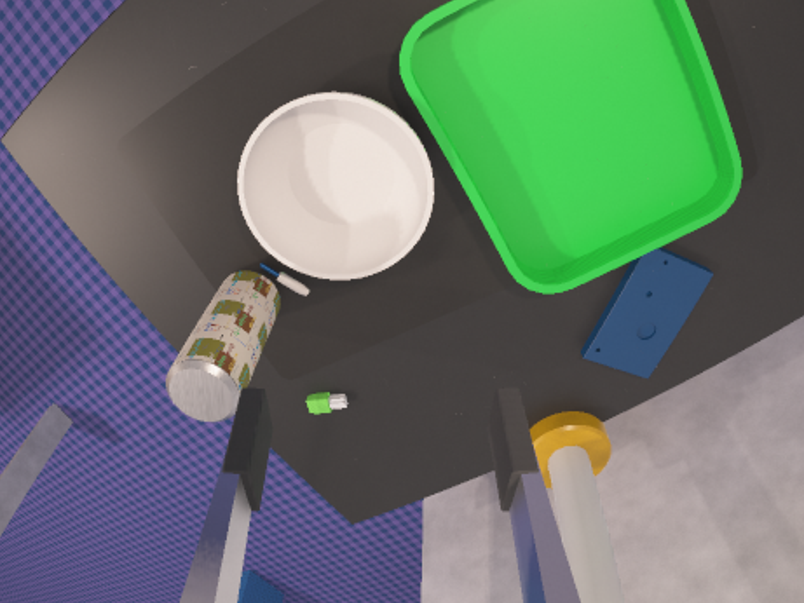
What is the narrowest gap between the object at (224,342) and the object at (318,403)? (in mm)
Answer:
87 mm.
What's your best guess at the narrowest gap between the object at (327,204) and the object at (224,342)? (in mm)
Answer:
41 mm.
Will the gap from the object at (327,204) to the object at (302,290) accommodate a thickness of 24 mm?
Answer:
Yes.
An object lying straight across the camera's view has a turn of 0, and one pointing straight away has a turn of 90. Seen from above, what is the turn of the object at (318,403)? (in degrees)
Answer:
10 deg.
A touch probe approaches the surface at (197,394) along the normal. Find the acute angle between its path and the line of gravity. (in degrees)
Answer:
0 deg.
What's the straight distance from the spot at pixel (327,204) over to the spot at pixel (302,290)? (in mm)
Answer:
77 mm.
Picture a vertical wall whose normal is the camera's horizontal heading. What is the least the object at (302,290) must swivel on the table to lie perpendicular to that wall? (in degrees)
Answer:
58 deg.
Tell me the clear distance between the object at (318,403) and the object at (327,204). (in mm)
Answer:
144 mm.
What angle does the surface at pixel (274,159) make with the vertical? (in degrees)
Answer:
51 deg.
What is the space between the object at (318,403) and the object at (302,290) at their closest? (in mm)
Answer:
106 mm.
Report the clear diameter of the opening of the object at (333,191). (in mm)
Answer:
126 mm.
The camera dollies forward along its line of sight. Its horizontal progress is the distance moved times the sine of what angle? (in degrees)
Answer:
30 deg.
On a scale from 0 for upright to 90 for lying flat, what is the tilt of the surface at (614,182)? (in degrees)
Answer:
90 deg.
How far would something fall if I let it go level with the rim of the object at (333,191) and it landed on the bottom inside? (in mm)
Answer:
37 mm.
